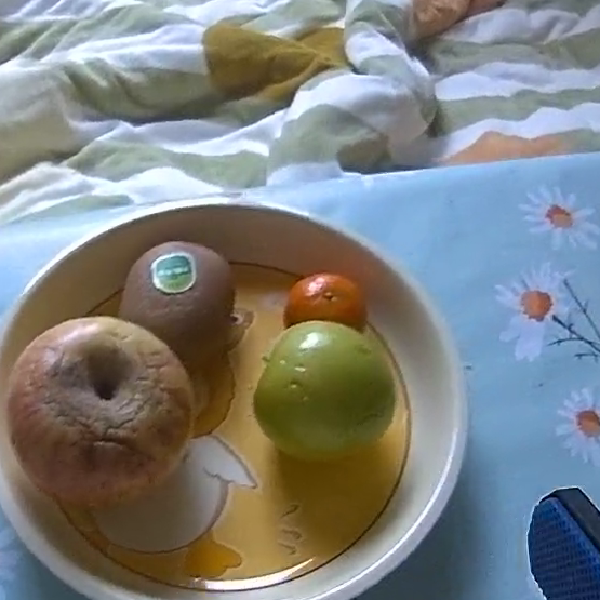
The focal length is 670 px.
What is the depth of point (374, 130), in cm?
60.1
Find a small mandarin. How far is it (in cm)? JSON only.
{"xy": [327, 300], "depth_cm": 28.4}
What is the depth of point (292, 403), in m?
0.238
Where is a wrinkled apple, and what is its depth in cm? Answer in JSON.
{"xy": [102, 411], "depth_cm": 22.0}
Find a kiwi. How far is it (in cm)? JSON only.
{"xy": [177, 288], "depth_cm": 28.0}
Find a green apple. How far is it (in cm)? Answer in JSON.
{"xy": [324, 390], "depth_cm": 23.8}
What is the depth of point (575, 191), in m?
0.392
